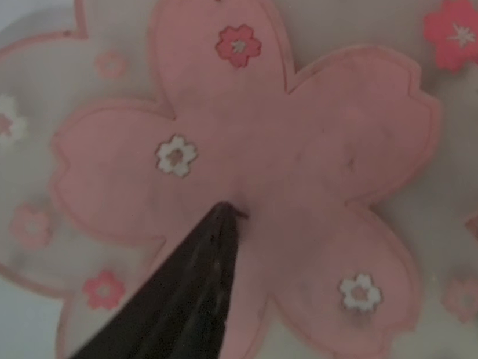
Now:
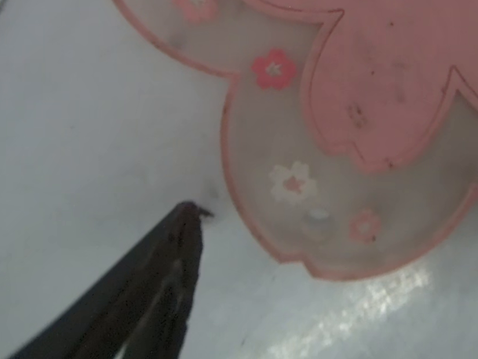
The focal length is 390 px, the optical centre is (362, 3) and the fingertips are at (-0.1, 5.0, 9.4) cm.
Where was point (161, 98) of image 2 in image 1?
[10, 322]
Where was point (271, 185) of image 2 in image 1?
out of view
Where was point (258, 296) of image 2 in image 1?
out of view
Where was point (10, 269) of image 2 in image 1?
out of view
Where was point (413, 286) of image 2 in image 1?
out of view
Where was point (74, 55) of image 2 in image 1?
out of view
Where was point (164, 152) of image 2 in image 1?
out of view
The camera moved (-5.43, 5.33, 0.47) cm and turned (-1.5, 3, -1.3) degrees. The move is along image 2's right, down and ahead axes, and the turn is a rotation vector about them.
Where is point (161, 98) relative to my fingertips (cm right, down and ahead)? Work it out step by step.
In image 1: (10, 322)
Lens distortion: small
Corrected for the turn = (10, 322) rotated by (1.5, -3, 1.3) degrees = (-28, 312)
Parallax in y = 312 - 98 = 214 px
Pixels from centre = 312 - 3 = 309 px
Depth = (focal length * move down - pixels from centre * move ahead) / parallax = (390 * 5.33 - 309 * 0.47) / 214 = (2078.7 - 145.23) / 214 = 1933.47 / 214 = 9.0 cm
Right of the camera = (x - centre x) * depth / focal length = (161 - 362) * 9.0 / 390 = -4.6 cm
Down from the camera = (y - centre y) * depth / focal length = (98 - 3) * 9.0 / 390 = 2.2 cm
Offset = (right, down, depth) - fingertips = (-4.6, 2.2, 9.0) - (-0.1, 5.0, 9.4) = (-4.5, -2.8, -0.4) cm
Would closing now pinch that exact spot? no
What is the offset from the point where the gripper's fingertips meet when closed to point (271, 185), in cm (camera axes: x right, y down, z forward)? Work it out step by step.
In image 1: out of view, so can't triangulate
Estimated depth: about 10.0 cm
Right of the camera: about -2.3 cm
Down from the camera: about 4.4 cm
Offset = (right, down, depth) - fingertips = (-2.3, 4.4, 10.0) - (-0.1, 5.0, 9.4) = (-2.2, -0.6, 0.6) cm
Would closing now pinch that exact spot? maybe
